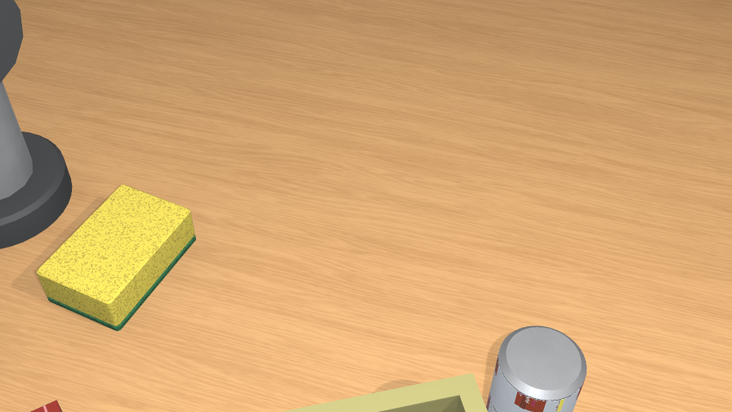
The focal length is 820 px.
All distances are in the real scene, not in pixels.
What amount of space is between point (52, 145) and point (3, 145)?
0.259 ft

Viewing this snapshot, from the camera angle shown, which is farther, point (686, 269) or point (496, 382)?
point (686, 269)

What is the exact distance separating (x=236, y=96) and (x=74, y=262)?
288 mm

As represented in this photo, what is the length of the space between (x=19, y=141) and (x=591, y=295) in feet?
1.675

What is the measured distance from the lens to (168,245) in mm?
688

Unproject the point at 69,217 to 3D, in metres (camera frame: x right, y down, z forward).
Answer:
(-0.273, 0.010, 0.749)

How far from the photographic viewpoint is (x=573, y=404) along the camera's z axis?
495mm

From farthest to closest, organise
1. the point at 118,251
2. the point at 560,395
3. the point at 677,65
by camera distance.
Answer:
the point at 677,65 → the point at 118,251 → the point at 560,395

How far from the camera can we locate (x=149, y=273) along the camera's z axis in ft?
2.209

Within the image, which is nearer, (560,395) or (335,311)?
(560,395)

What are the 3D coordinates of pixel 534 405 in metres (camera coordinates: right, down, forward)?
(0.099, 0.117, 0.481)

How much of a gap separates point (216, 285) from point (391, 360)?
0.540 ft

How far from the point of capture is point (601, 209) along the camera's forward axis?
0.765m

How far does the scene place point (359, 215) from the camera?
2.479 ft

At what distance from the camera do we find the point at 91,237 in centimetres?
68.0

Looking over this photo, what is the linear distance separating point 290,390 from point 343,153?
0.897ft

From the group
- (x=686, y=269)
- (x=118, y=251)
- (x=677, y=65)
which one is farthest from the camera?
(x=677, y=65)

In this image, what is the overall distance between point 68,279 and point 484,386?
338mm

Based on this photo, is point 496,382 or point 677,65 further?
point 677,65

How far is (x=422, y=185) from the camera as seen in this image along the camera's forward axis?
78.4 centimetres

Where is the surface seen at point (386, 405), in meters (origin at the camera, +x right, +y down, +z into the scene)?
(0.010, 0.104, 0.426)

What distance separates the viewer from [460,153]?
81.7 centimetres

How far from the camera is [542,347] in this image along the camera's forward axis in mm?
496
